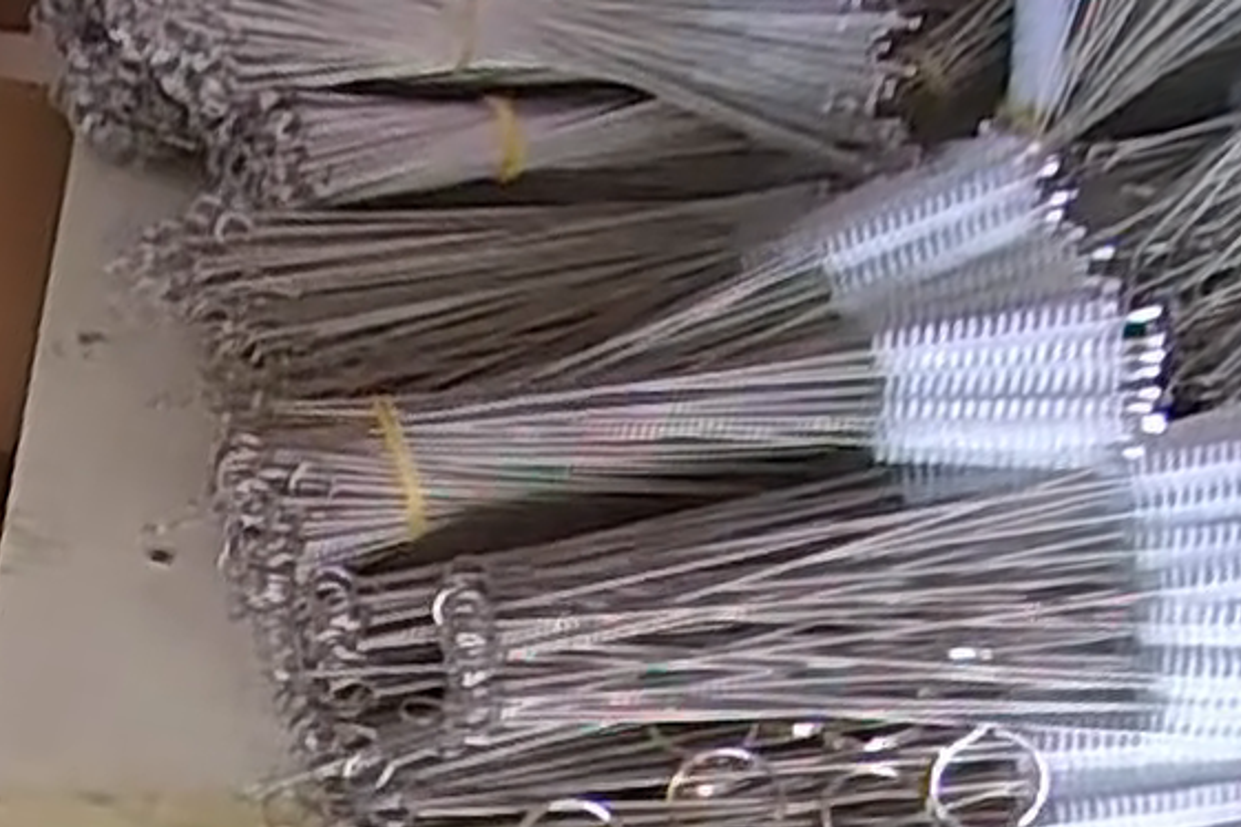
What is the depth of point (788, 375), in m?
0.34
